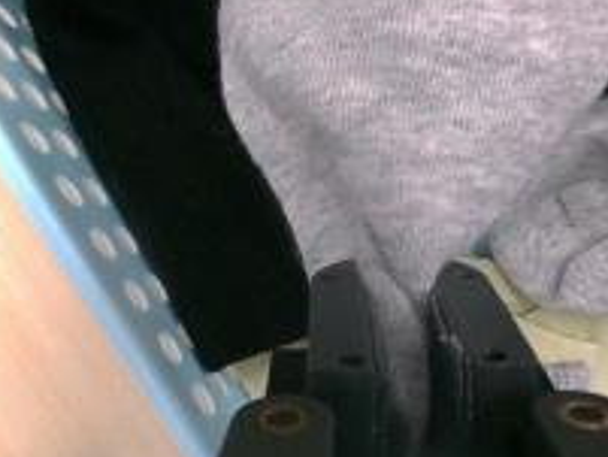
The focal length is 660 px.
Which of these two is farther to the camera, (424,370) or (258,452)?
(424,370)

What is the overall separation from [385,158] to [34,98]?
117mm

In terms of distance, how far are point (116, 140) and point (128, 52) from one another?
3.1 cm

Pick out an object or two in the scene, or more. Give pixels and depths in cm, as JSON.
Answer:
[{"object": "grey sock", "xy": [421, 95], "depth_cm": 9.9}]

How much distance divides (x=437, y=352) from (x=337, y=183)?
3.4cm

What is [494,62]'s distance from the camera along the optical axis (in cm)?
9.7

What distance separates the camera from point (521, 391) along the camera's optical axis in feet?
0.248

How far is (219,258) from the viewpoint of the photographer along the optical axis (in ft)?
0.659

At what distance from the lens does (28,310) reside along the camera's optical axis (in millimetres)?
234

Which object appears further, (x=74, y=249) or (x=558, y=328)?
(x=558, y=328)

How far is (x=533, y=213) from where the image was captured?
209 millimetres

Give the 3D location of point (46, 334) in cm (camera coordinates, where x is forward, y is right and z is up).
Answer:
(23.4, -9.0, -3.8)

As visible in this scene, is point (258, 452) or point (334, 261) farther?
point (334, 261)

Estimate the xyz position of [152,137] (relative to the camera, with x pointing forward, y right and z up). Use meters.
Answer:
(0.199, -0.044, 0.027)

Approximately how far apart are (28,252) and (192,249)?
7.4 cm

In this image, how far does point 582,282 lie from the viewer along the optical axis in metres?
0.206

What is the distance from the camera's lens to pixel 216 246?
202 millimetres

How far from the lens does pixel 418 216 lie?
0.099m
